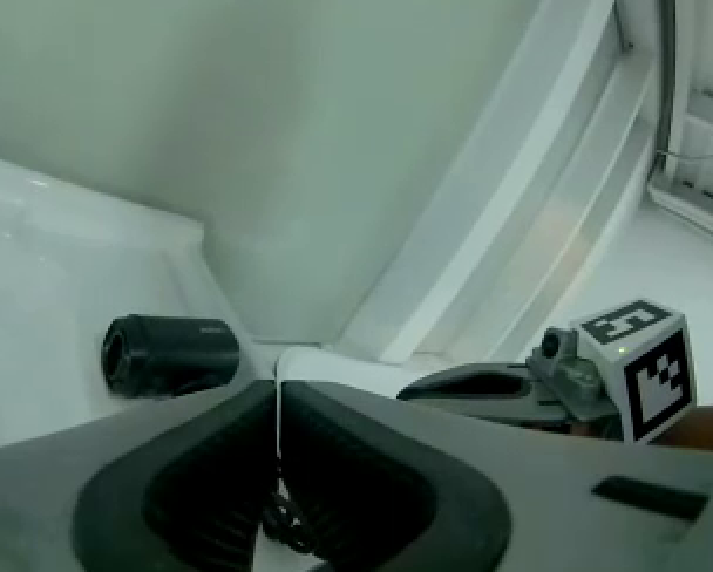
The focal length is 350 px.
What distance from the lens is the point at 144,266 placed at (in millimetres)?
445

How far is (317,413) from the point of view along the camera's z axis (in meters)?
0.095

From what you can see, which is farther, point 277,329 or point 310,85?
point 277,329

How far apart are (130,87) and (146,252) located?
277mm

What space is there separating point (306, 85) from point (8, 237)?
23.51 inches

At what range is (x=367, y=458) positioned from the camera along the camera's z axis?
0.079 meters

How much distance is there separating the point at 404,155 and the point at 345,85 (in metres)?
0.316

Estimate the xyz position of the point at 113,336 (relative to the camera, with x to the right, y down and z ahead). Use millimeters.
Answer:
(-194, 50, 249)

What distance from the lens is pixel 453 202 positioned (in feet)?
3.775

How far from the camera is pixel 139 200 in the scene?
0.560 m

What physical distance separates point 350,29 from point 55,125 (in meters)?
0.605

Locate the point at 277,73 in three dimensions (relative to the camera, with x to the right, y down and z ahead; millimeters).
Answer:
(-137, -404, 585)

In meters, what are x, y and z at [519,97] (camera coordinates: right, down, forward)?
(0.558, -0.580, 1.044)

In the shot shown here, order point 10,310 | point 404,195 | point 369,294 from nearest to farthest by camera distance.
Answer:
1. point 10,310
2. point 404,195
3. point 369,294

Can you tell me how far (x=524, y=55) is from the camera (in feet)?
3.368

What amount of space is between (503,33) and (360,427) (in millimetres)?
1271

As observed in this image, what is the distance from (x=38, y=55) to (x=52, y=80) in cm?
4.6

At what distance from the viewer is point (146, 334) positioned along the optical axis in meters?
0.250

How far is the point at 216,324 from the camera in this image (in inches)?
12.44

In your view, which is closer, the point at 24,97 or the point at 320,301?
the point at 24,97

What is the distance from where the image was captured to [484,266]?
1773 mm

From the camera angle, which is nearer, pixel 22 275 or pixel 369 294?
pixel 22 275

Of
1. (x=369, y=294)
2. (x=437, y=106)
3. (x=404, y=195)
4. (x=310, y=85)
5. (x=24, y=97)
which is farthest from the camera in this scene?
(x=369, y=294)
